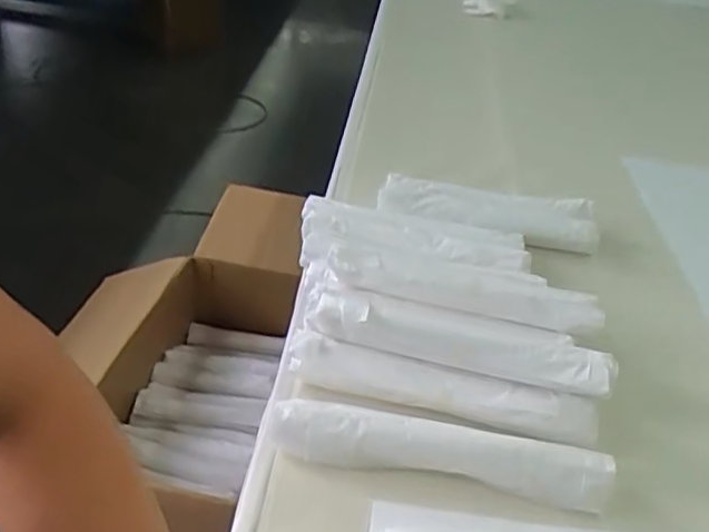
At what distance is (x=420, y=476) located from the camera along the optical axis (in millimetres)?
602

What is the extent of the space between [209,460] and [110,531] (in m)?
0.896

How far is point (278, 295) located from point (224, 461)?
1.229ft

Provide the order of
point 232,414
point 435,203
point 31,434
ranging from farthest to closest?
point 232,414 > point 435,203 > point 31,434

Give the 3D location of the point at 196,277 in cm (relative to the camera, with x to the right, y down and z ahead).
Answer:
(-33.7, 2.5, 153.2)

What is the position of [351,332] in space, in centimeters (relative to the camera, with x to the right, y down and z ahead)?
(-0.3, 6.1, 66.0)

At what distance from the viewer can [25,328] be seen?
0.371 meters

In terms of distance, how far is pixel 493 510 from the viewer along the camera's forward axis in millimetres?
588

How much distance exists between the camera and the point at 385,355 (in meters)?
0.662

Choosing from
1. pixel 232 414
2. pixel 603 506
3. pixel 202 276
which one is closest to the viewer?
pixel 603 506

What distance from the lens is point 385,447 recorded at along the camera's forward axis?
0.597 meters

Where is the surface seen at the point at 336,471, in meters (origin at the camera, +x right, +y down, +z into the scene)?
(-0.015, 0.174, 0.603)

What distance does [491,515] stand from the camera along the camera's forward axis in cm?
58.3

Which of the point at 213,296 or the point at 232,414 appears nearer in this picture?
the point at 232,414

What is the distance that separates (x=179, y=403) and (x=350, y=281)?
0.749 metres

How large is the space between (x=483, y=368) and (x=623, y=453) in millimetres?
153

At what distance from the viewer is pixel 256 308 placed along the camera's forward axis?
4.974ft

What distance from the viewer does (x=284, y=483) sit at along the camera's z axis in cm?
60.3

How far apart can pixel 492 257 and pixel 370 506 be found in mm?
341

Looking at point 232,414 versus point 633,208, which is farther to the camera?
point 232,414

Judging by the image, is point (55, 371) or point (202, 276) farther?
point (202, 276)

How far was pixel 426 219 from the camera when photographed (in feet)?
2.854

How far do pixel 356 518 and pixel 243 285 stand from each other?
958 mm
